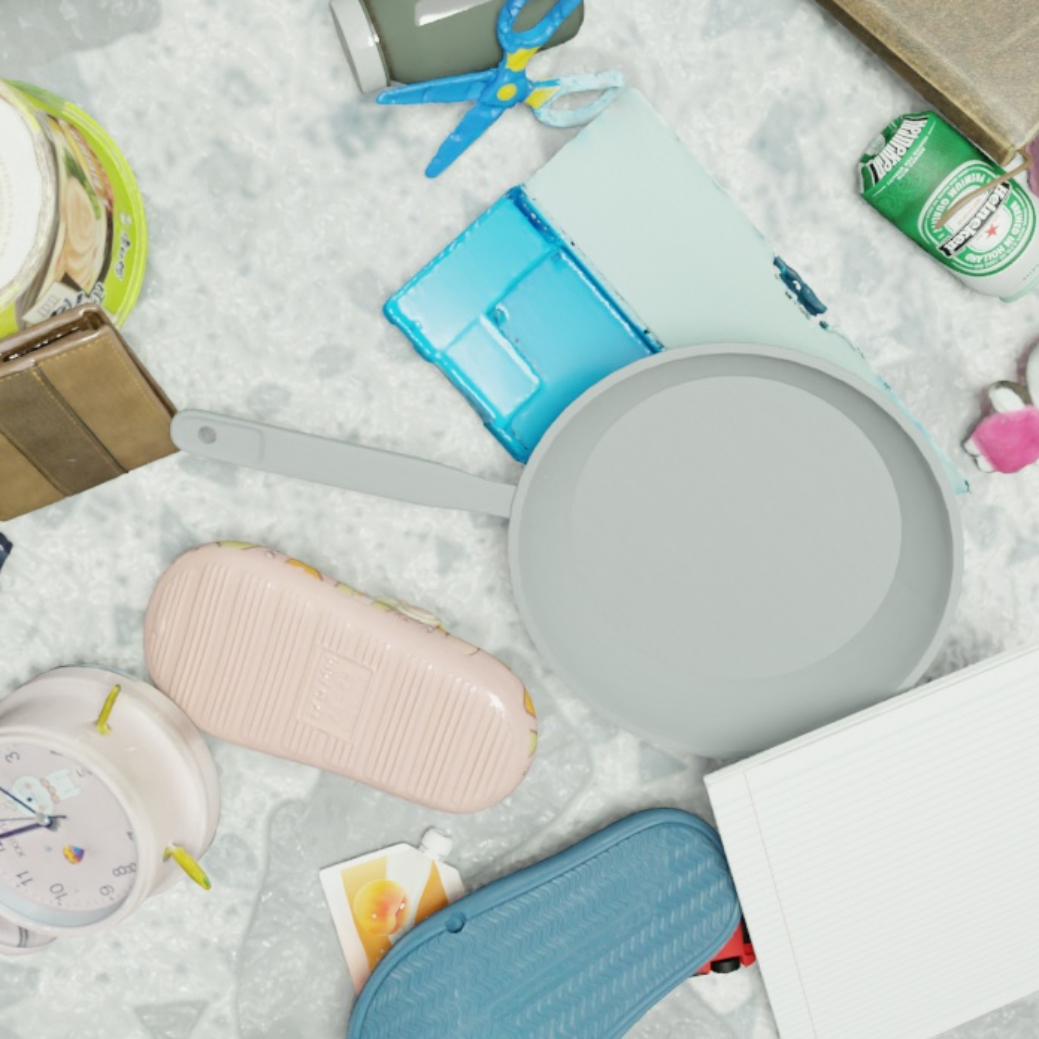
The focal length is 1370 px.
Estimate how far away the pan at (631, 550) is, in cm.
62.2
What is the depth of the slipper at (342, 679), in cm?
63.8
